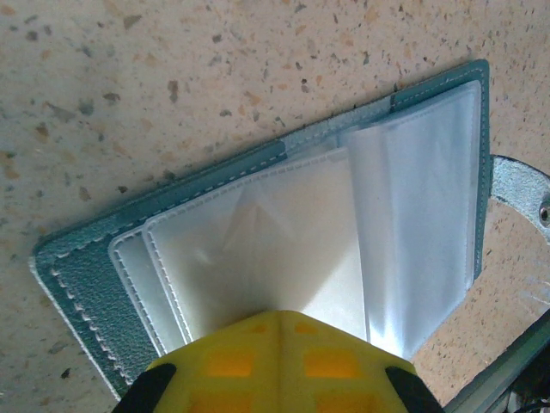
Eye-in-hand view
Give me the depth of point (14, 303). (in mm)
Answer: 63 millimetres.
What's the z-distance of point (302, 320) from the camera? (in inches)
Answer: 3.3 inches.
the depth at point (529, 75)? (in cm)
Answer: 16.0 centimetres.
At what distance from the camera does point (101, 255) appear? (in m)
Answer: 0.069 metres.
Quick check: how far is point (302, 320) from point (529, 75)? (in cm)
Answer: 16.7 centimetres.
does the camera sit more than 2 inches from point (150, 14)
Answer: Yep.
